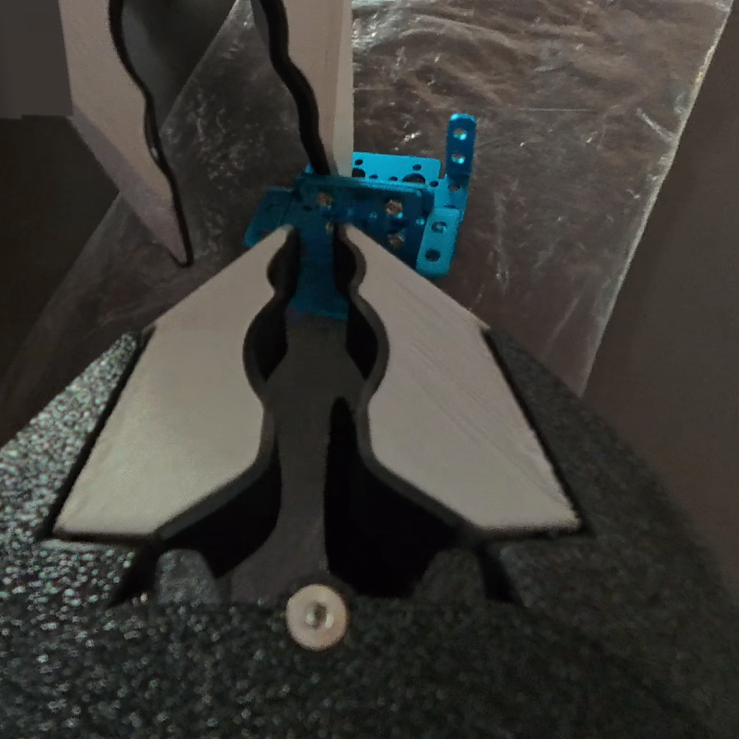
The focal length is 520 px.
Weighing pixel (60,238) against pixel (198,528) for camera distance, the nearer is pixel (198,528).
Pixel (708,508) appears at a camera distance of 6.5 inches.
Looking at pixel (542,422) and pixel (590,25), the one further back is pixel (590,25).
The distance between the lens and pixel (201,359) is 3.4 inches.
